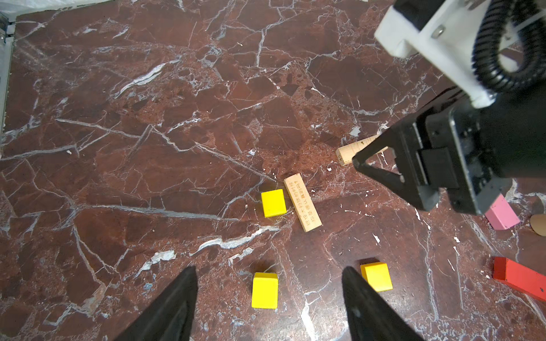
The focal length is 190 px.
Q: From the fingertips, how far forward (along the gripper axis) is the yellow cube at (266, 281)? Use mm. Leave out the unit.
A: 89
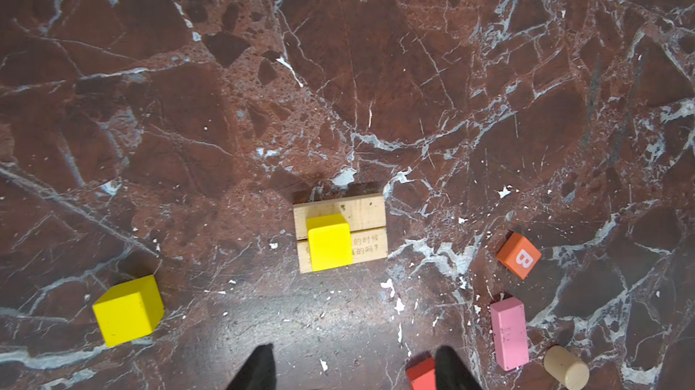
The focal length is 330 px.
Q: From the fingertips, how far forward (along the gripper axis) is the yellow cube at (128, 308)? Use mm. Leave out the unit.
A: 105
